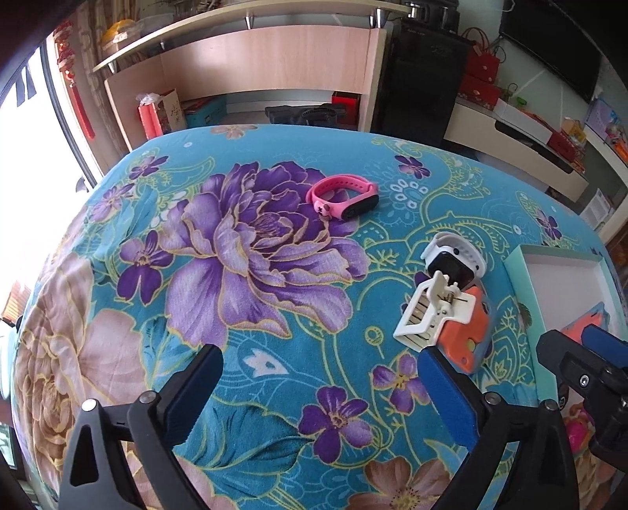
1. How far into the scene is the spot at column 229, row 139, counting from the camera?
From where the picture was taken, the spot at column 229, row 139 is about 28 centimeters away.
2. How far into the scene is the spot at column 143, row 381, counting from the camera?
From where the picture was taken, the spot at column 143, row 381 is about 13 centimeters away.
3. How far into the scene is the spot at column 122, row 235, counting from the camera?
From where the picture was taken, the spot at column 122, row 235 is about 19 centimeters away.
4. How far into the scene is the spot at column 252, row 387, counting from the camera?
From where the picture was taken, the spot at column 252, row 387 is about 14 centimeters away.
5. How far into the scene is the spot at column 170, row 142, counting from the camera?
From where the picture was taken, the spot at column 170, row 142 is about 29 centimeters away.
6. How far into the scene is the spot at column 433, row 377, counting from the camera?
From where the picture was taken, the spot at column 433, row 377 is about 9 centimeters away.
